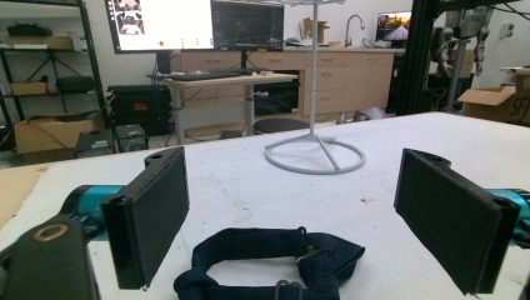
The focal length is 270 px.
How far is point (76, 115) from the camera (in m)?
2.209
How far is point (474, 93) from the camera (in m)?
1.959
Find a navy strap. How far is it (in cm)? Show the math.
Location: (326, 255)
Edge pixels: (191, 263), (355, 263)
Apparent span = 355 − 191 = 164 px
Actual span ≈ 10.1 cm
Distance from the camera = focal length × actual span / apparent span = 270 × 10.1 / 164 = 16.6 cm
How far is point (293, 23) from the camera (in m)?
3.080
